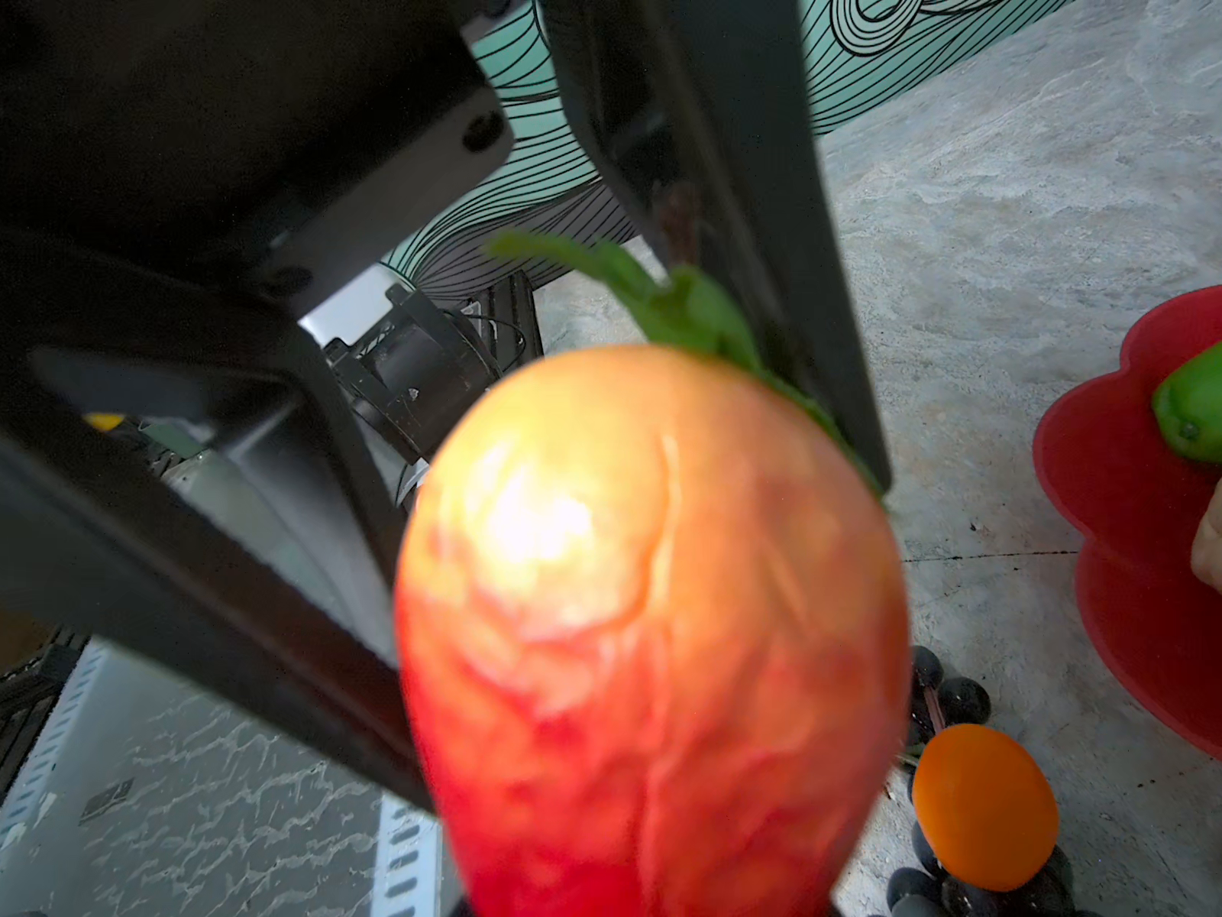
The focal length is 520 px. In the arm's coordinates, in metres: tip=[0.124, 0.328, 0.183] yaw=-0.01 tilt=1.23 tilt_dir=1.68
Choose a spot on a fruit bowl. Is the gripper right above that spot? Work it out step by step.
Fruit bowl: pixel (1201, 660)
Where the gripper would land: (774, 865)
Error right in the picture ≈ 0.168 m
Error up in the picture ≈ 0.045 m
Picture right, in the arm's axes = (cos(yaw), sin(yaw)) = (cos(-0.01), sin(-0.01)) = (1.000, -0.010)
Picture up, in the arm's axes = (-sin(yaw), cos(yaw)) = (0.010, 1.000)
Move = error right × picture right + error up × picture up = 0.168 × (1.000, -0.010) + 0.045 × (0.010, 1.000) = (0.168, 0.043) m
Goal = tip + move = (0.124, 0.328) + (0.168, 0.043) = (0.292, 0.371) m
Length of the move = √(0.168² + 0.043²) = 0.173 m
Lined up (within 0.02 m)? 0.173 ≥ 0.02, so no
